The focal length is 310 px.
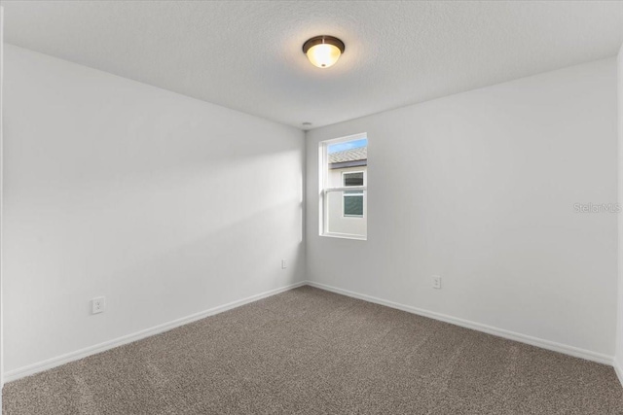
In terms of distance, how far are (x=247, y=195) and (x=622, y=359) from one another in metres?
3.52

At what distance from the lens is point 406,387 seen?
208cm

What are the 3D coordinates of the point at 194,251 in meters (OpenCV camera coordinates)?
(-1.21, 0.45, 3.21)

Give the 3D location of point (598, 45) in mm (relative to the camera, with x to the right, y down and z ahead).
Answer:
(2014, -1142, 2182)

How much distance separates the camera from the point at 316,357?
2.48 metres

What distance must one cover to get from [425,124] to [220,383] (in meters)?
3.03

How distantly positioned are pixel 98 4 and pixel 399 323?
3431 mm

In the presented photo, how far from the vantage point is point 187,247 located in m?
3.15

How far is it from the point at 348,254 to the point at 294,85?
2180 millimetres

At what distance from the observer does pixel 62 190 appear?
2379 mm

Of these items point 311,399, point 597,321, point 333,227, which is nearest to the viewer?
point 311,399

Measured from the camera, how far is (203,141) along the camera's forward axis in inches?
129

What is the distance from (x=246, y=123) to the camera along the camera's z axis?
3.71m

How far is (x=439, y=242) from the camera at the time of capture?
3.22 meters

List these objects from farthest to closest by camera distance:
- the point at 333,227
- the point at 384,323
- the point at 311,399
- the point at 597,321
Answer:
the point at 333,227 > the point at 384,323 > the point at 597,321 > the point at 311,399

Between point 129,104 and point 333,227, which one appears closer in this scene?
point 129,104

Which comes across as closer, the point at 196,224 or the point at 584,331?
the point at 584,331

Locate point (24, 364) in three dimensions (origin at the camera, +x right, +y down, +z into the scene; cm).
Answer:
(-205, 113, 222)

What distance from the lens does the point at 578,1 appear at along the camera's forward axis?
1757mm

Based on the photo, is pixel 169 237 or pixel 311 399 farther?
pixel 169 237

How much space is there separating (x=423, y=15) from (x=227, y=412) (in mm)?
2666

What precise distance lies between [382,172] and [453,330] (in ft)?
5.97

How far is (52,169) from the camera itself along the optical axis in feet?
7.65
